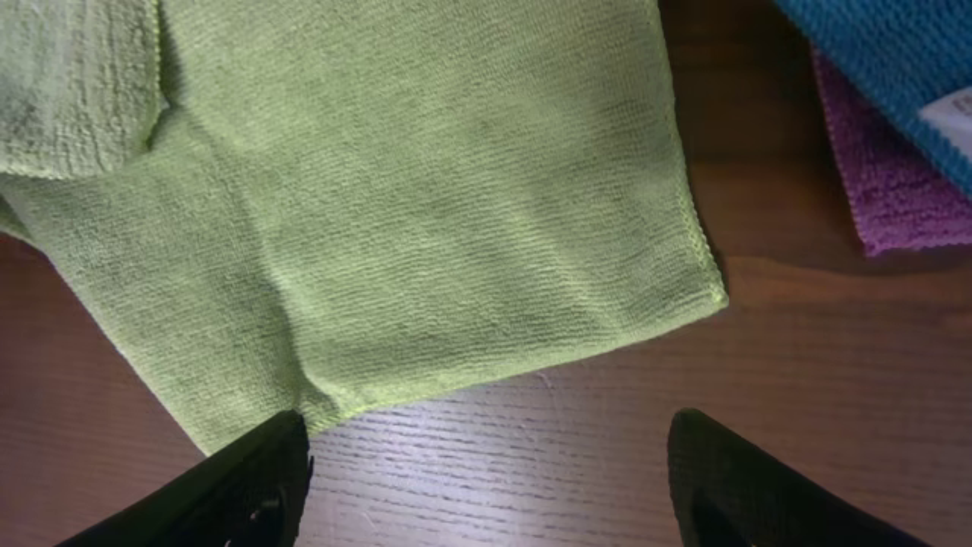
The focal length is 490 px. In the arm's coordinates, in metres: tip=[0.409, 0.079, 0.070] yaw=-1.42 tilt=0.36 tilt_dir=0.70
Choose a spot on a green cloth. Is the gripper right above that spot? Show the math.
Green cloth: pixel (397, 230)
Where the gripper would land: (523, 350)
Error right in the image ~ -0.045 m
Error up in the image ~ 0.039 m
Image right, in the arm's axes = (cos(yaw), sin(yaw)) = (cos(-1.42), sin(-1.42)) = (0.150, -0.989)
Image up, in the arm's axes = (-sin(yaw), cos(yaw)) = (0.989, 0.150)
Move = error right * image right + error up * image up = -0.045 * (0.150, -0.989) + 0.039 * (0.989, 0.150) = (0.032, 0.050) m
Goal = tip + move = (0.409, 0.079) + (0.032, 0.050) = (0.441, 0.129) m
Distance to move = sqrt(0.032**2 + 0.050**2) = 0.059 m
Lined up (within 0.02 m)? 0.059 >= 0.02, so no
